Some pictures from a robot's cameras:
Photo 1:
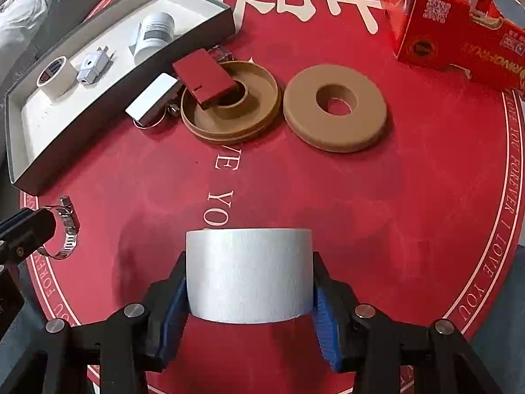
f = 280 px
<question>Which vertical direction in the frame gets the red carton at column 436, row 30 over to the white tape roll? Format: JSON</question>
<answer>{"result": "down"}</answer>
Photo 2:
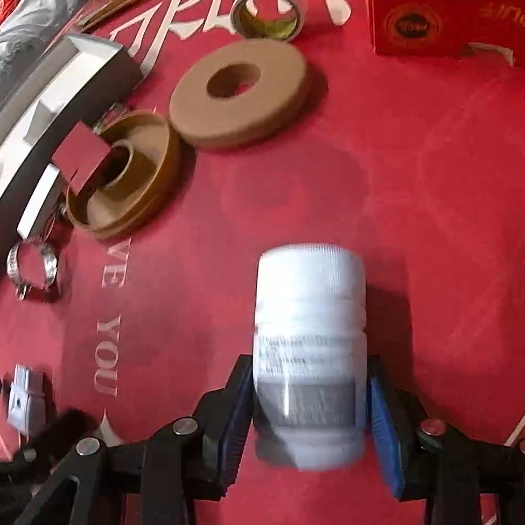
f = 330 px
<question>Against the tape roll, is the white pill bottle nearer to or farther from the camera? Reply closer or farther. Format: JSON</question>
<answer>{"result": "closer"}</answer>
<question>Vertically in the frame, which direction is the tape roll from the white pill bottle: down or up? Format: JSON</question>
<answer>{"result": "up"}</answer>
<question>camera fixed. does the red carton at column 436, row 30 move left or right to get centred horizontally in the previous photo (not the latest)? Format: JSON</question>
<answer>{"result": "left"}</answer>
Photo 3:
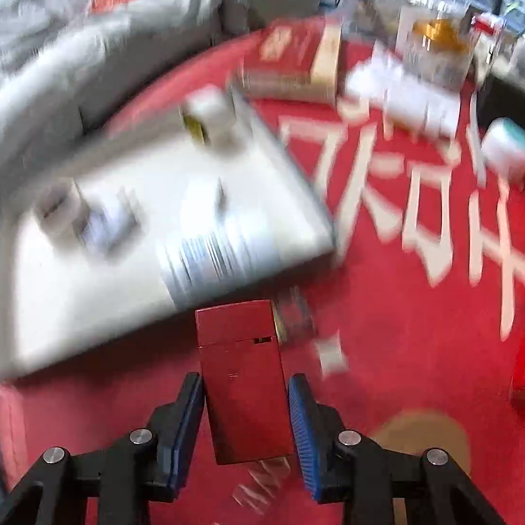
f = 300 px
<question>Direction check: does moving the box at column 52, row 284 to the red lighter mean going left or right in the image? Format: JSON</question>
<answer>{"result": "right"}</answer>
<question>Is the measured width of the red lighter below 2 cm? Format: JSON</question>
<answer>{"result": false}</answer>
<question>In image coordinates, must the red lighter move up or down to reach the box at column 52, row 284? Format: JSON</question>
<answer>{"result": "up"}</answer>
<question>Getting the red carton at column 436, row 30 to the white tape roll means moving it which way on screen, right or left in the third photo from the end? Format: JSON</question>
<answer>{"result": "left"}</answer>
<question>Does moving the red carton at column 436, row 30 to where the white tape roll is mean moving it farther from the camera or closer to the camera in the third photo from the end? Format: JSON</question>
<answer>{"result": "closer"}</answer>
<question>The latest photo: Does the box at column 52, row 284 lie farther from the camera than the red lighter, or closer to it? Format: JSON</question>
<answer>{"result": "farther"}</answer>
